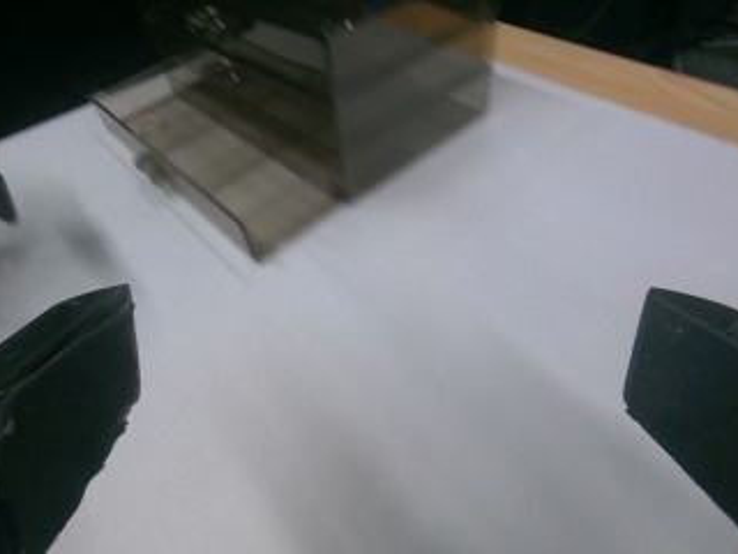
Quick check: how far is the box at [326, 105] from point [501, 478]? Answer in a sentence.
It comes to 7.6 inches.

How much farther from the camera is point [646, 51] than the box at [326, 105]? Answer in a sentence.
My estimate is 47.4 inches.

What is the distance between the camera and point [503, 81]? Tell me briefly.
About 15.3 inches from the camera.

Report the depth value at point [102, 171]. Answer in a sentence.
I'd estimate 14.1 inches.

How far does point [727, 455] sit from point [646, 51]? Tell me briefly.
Approximately 67.0 inches.

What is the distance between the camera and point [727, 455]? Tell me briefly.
About 2.9 inches from the camera.

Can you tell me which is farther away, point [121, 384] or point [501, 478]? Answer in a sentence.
Point [501, 478] is further.

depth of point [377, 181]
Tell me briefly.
Roughly 12.3 inches from the viewpoint.

